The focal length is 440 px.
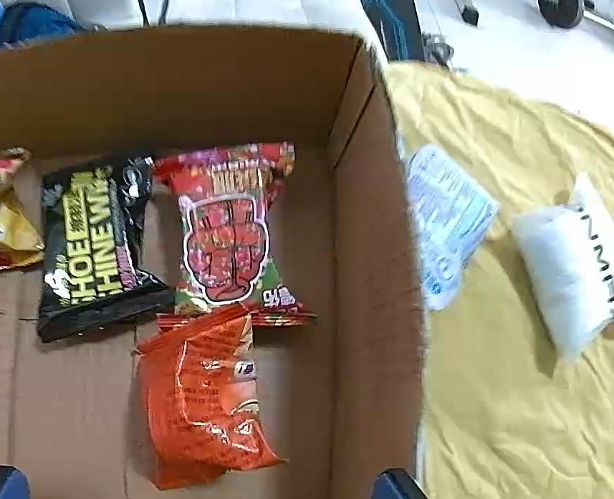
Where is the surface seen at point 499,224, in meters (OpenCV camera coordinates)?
(0.148, -0.026, 0.316)

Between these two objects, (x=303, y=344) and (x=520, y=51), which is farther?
(x=520, y=51)

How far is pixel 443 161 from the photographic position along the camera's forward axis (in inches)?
11.28

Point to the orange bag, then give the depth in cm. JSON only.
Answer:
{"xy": [206, 400], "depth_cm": 18.8}

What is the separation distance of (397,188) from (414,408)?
8.7cm

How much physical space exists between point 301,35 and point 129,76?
94 millimetres

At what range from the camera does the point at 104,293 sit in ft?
0.757

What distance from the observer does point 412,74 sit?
34.9 cm

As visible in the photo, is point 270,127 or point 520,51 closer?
point 270,127

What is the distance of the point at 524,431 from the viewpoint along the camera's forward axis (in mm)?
266

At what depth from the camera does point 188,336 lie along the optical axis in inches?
7.63

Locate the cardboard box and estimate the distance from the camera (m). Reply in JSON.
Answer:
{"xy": [375, 206], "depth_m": 0.209}

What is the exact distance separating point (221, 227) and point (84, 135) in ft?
0.382

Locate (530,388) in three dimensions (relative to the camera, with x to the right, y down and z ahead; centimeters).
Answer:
(16.5, 8.6, 27.8)

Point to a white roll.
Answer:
(575, 264)

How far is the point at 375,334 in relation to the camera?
0.651 feet

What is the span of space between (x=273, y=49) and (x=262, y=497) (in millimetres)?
243

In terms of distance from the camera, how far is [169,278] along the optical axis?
25.3cm

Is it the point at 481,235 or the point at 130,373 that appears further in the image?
the point at 481,235

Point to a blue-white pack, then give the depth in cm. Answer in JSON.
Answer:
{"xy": [450, 221], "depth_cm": 27.2}

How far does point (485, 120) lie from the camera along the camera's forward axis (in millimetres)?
347
